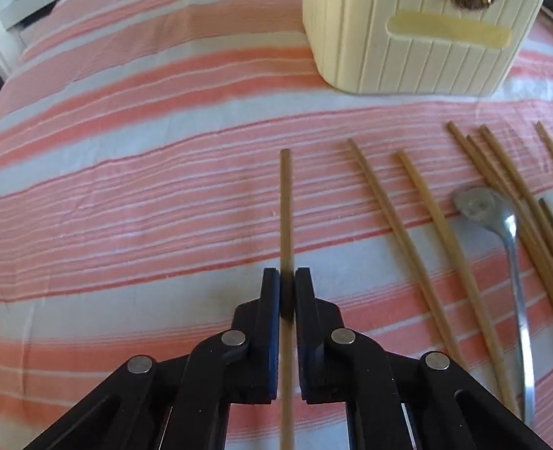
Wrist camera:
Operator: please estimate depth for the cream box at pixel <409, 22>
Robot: 13.1 cm
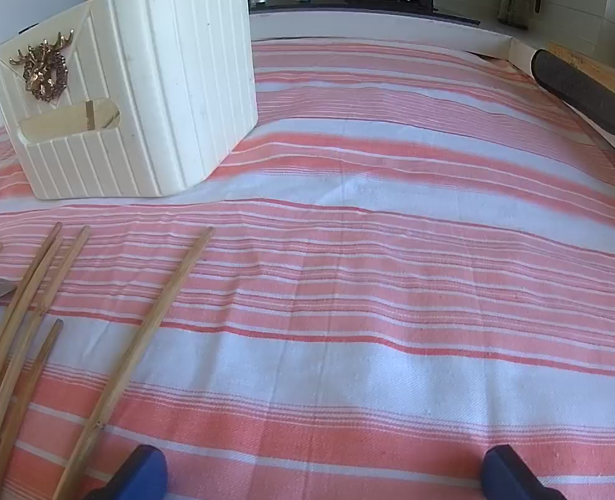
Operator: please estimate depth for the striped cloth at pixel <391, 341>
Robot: 13.0 cm
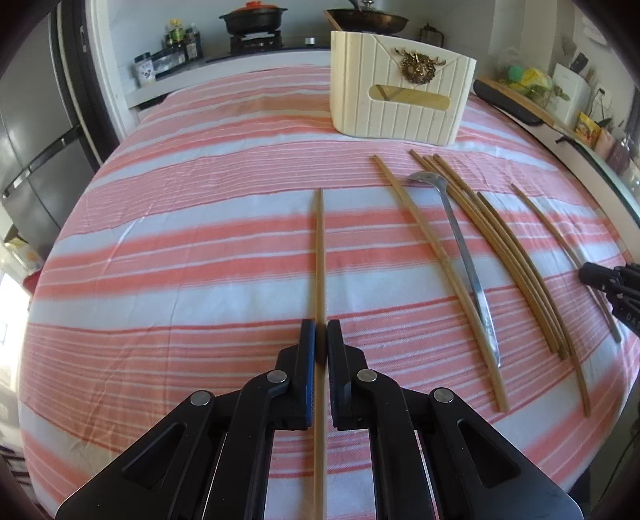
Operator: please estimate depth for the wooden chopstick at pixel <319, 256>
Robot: 15.4 cm
